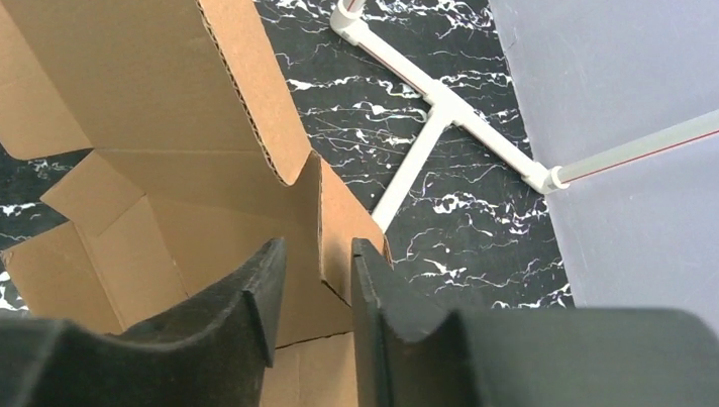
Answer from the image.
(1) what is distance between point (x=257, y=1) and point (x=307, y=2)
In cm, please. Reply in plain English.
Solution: Point (x=257, y=1) and point (x=307, y=2) are 7.1 cm apart.
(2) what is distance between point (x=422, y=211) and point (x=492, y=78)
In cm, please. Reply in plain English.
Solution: Point (x=422, y=211) and point (x=492, y=78) are 26.6 cm apart.
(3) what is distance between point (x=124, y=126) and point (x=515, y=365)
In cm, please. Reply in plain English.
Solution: Point (x=124, y=126) and point (x=515, y=365) are 31.1 cm apart.
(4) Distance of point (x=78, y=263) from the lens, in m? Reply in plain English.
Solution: The camera is separated from point (x=78, y=263) by 0.358 m.
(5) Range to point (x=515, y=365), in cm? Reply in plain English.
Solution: Point (x=515, y=365) sits 3.2 cm from the camera.
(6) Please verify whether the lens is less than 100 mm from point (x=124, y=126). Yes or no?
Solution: no
